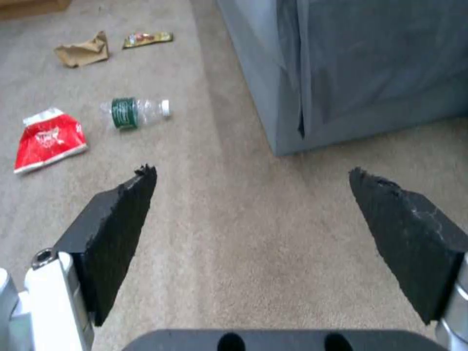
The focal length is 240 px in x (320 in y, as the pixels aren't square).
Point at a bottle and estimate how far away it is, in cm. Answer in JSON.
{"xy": [126, 112], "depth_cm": 62.9}
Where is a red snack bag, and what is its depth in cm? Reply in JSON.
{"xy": [52, 137], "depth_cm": 60.4}
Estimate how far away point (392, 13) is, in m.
0.358
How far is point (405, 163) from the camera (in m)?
0.526
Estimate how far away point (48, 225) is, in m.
0.501
